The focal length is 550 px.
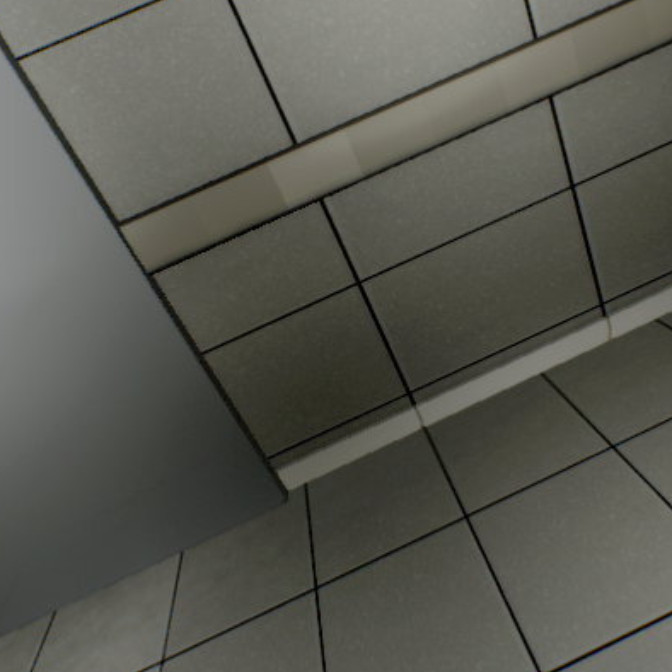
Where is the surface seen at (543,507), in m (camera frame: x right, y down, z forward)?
(0.61, 0.50, 1.57)

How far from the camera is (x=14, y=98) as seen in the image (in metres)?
1.45

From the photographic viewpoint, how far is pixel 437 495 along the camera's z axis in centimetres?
180

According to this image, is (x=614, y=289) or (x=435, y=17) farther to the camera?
(x=614, y=289)

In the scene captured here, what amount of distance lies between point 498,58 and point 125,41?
41.7 inches

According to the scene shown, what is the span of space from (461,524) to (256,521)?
0.80m

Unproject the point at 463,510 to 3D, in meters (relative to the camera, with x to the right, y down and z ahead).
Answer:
(0.40, 0.54, 1.70)

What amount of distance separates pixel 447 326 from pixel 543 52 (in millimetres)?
950

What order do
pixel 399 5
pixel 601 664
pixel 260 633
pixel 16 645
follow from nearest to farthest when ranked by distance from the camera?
1. pixel 601 664
2. pixel 399 5
3. pixel 260 633
4. pixel 16 645

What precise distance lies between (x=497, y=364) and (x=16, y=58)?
177 centimetres

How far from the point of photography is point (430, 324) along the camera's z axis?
1.96 meters

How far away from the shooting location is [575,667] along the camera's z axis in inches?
47.4

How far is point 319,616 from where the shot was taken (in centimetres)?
162

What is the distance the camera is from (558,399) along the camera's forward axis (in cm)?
191

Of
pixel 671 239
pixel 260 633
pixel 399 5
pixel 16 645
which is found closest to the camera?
pixel 399 5

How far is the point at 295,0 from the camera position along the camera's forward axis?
1.49 metres

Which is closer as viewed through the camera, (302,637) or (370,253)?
(302,637)

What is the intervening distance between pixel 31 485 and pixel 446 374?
1455 millimetres

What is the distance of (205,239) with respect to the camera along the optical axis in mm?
1690

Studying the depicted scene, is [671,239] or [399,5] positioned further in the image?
[671,239]

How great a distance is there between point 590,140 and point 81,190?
159 cm

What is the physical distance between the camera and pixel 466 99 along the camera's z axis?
1594mm

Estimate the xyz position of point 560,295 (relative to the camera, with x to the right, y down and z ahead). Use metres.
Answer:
(0.85, -0.15, 1.97)
